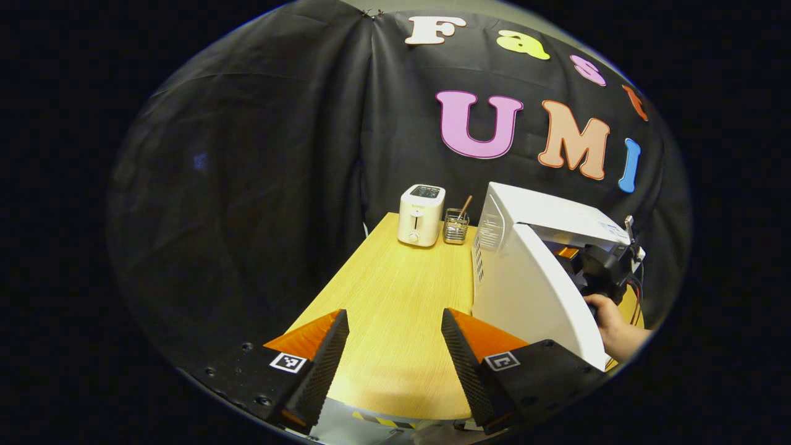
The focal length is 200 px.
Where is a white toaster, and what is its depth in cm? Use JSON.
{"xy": [421, 198], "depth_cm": 53.5}
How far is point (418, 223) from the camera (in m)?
0.542
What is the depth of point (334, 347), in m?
0.095
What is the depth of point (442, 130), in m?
0.640
